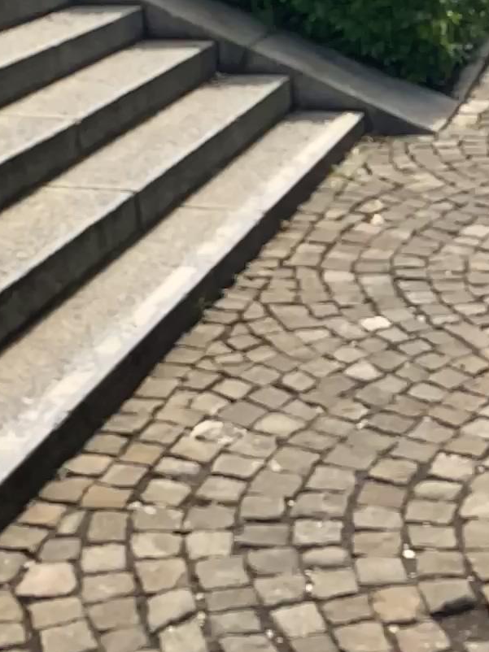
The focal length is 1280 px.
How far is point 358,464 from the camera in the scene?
116 inches

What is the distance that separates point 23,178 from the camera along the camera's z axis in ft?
13.2

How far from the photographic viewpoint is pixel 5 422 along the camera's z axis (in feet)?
9.76

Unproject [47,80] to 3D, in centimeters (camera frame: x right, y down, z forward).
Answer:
(-74, -92, 475)

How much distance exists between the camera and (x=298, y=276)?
4.08 m

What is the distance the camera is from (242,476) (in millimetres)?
2911

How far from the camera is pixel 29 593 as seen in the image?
2.50 meters

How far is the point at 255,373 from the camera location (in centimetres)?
342

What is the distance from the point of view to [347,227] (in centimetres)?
451

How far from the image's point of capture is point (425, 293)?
3.91 meters
